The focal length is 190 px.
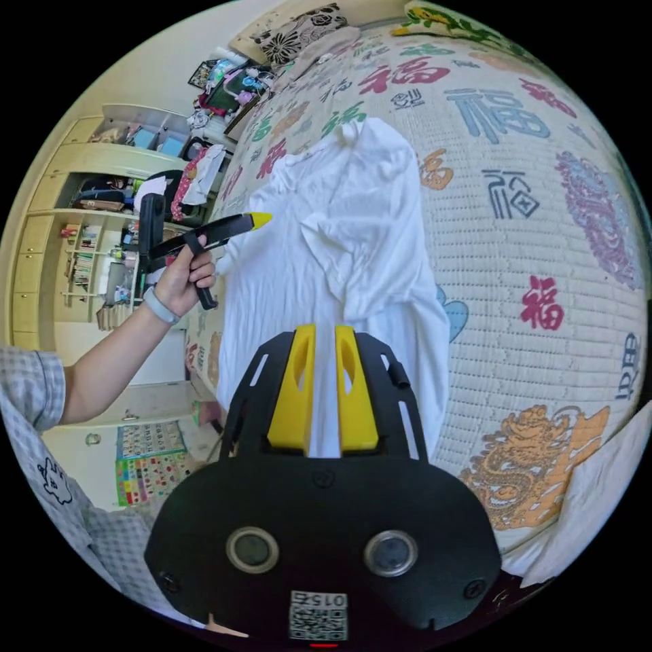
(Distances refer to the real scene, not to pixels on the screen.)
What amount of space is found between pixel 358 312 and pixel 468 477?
197 mm

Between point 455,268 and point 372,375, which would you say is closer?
point 372,375

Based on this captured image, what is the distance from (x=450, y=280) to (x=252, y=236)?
37.0 centimetres

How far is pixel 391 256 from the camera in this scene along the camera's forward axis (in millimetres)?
167

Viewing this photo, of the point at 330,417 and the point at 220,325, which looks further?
the point at 220,325

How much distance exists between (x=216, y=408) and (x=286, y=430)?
1.894 metres

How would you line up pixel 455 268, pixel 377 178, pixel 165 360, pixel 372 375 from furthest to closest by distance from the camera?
pixel 165 360 > pixel 377 178 > pixel 455 268 > pixel 372 375

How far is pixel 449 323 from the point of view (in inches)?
5.53

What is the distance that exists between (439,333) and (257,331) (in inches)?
10.85

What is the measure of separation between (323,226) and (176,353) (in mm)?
2776

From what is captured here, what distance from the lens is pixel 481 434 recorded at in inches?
4.62

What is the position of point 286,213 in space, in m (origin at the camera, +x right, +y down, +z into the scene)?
(-0.070, -0.197, 0.282)

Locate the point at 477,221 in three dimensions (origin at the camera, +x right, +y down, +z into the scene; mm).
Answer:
(131, -96, 120)

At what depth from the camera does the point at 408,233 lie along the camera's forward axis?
0.522ft

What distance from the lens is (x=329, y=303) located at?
0.221 metres

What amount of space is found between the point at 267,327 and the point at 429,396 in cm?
24.8

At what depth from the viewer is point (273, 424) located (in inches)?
2.49

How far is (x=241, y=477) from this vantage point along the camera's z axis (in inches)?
1.66

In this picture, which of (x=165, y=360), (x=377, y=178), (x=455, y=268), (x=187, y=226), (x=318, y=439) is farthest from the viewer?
(x=165, y=360)

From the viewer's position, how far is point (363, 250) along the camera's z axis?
192mm

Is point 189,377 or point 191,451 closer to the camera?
point 191,451

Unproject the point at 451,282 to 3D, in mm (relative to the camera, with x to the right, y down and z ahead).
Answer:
(105, -42, 139)

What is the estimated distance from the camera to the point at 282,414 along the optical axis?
0.220 ft
